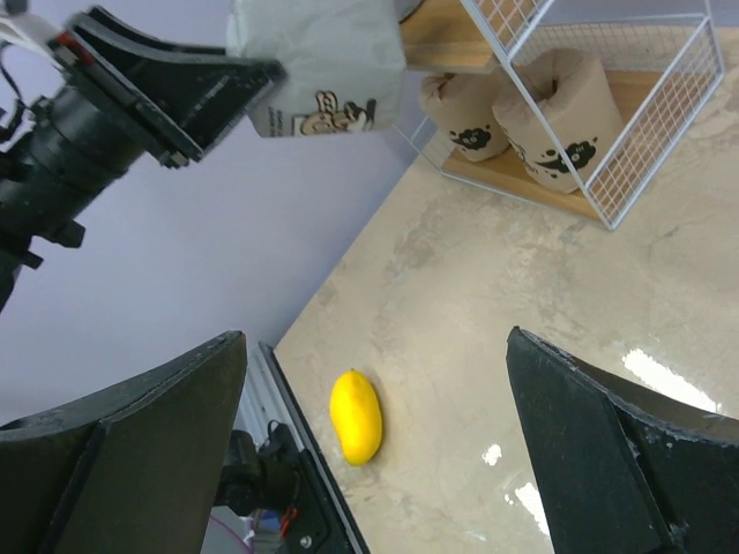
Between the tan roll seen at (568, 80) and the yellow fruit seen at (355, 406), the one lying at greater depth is the yellow fruit.
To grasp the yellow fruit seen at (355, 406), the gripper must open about 5.9 centimetres.
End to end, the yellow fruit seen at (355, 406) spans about 11.0 centimetres.
